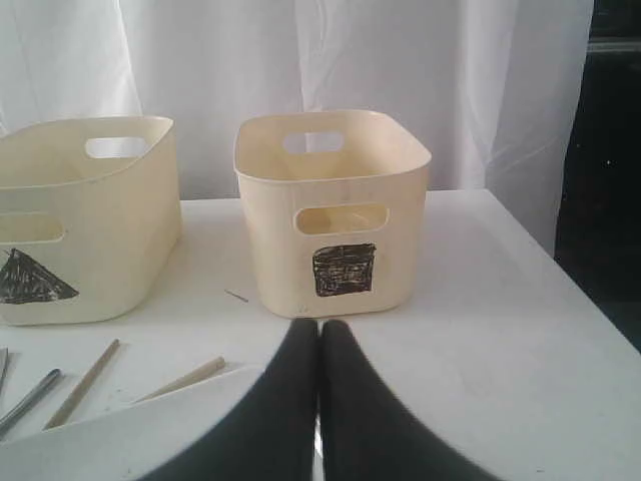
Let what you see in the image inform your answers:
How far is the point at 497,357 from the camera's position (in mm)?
404

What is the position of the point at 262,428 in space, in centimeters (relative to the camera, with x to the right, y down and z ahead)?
(-0.8, 3.0, 7.1)

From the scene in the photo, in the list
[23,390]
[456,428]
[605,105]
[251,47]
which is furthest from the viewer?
[605,105]

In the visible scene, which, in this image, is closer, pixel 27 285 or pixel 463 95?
pixel 27 285

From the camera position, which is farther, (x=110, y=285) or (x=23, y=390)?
(x=110, y=285)

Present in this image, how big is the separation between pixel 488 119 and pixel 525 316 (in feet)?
1.28

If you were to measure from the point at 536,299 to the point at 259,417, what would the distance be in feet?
1.50

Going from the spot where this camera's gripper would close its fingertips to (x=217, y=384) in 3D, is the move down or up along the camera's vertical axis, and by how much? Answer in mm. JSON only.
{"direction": "down", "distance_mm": 96}

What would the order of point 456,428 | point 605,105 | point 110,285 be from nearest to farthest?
point 456,428 < point 110,285 < point 605,105

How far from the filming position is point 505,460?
316 mm

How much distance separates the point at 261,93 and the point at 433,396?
51.5cm

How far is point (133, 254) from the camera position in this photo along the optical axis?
0.47m

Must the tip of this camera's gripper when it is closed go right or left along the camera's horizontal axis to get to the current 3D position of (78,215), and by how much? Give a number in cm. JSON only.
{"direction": "left", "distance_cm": 19.6}

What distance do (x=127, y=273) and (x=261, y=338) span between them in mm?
142

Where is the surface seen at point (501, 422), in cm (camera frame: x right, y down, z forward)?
(12.6, 14.0, 34.5)

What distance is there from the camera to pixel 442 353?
410 mm

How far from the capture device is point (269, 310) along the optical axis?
463 mm

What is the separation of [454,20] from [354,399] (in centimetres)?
72.1

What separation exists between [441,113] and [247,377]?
534 mm

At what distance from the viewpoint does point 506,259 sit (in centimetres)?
54.6

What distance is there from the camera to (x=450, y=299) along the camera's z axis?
0.48 metres

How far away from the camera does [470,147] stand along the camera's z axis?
79.2 centimetres

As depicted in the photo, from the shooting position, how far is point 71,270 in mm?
432

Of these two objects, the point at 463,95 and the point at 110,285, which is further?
the point at 463,95

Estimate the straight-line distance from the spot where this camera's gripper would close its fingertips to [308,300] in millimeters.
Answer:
317

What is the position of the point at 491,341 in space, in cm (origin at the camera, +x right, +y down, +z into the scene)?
(14.6, 10.3, 42.2)

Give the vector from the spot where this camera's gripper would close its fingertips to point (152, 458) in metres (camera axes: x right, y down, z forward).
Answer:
(-0.108, 0.125, 0.206)
